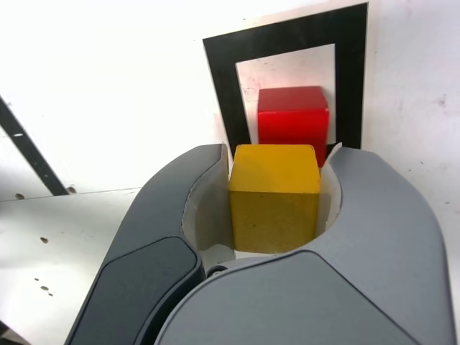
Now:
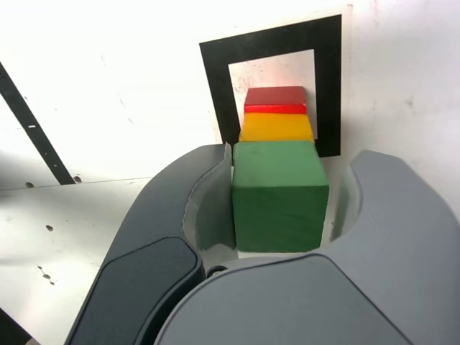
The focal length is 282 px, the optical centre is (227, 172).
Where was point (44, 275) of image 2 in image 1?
[41, 287]
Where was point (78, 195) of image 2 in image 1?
[73, 206]
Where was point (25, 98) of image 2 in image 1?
[9, 104]
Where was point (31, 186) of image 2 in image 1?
[22, 198]
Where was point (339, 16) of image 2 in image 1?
[365, 4]
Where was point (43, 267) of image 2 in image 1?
[40, 278]
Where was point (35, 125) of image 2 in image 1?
[22, 133]
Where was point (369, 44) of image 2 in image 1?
[399, 36]
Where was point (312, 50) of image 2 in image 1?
[332, 45]
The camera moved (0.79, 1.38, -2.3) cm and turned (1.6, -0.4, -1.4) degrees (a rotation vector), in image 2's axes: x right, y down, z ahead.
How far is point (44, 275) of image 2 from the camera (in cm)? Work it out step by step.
In image 1: (41, 287)
Lens distortion: small
Without the rotation = (41, 287) rotated by (-1.6, 0.4, 1.4) degrees = (39, 291)
Disparity in y = 291 − 275 = 16 px
Pixels from centre = 291 − 172 = 119 px
Depth = (focal length × move down − pixels from centre × move ahead) / disparity = (282 × 1.38 − 119 × (-2.3)) / 16 = (389.16 − (-273.7)) / 16 = 662.86 / 16 = 41.4 cm
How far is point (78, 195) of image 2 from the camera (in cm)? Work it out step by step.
In image 1: (73, 206)
Lens distortion: small
Without the rotation = (73, 206) rotated by (-1.6, 0.4, 1.4) degrees = (74, 210)
Disparity in y = 210 − 195 = 15 px
Pixels from centre = 210 − 172 = 38 px
Depth = (focal length × move down − pixels from centre × move ahead) / disparity = (282 × 1.38 − 38 × (-2.3)) / 15 = (389.16 − (-87.4)) / 15 = 476.56 / 15 = 31.8 cm
